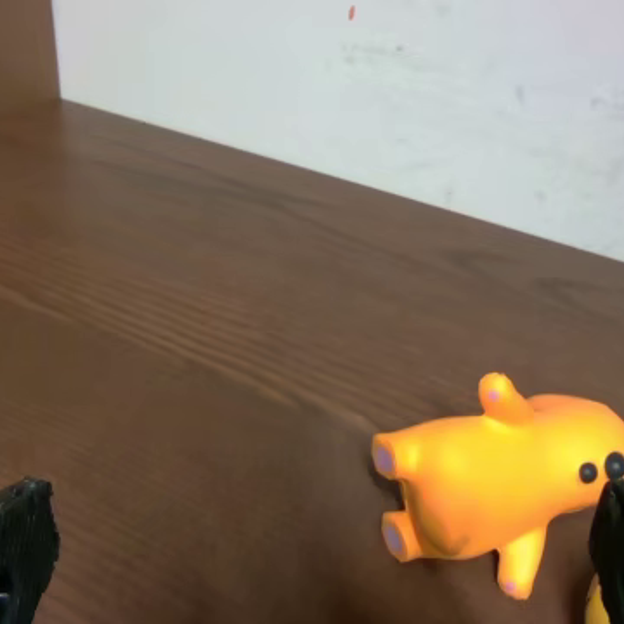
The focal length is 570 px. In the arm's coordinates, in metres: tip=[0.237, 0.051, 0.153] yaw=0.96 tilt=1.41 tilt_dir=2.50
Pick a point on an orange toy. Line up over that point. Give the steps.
Orange toy: pixel (503, 468)
Spot straight below the gripper: below the picture
Offset right in the picture ~ 0.100 m
Offset up in the picture ~ 0.103 m
Picture right, in the arm's axes = (cos(yaw), sin(yaw)) = (cos(0.96), sin(0.96)) = (0.574, 0.819)
Picture up, in the arm's axes = (-sin(yaw), cos(yaw)) = (-0.819, 0.574)
Move = offset right * picture right + offset up * picture up = 0.100 * (0.574, 0.819) + 0.103 * (-0.819, 0.574) = (-0.027, 0.141) m
Goal = tip + move = (0.237, 0.051) + (-0.027, 0.141) = (0.210, 0.192) m
Distance to move = sqrt((-0.027)**2 + 0.141**2) = 0.144 m
Already lined up (within 0.02 m)? 0.144 >= 0.02, so no
